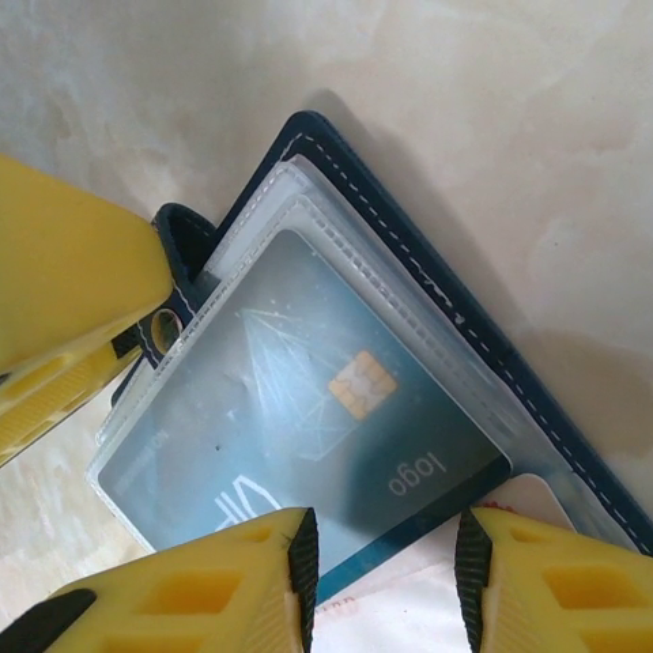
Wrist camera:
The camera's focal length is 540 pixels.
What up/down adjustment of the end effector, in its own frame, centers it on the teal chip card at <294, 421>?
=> up by 0.015 m
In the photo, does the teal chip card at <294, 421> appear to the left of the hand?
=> yes
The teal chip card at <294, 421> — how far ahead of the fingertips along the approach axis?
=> ~0.012 m
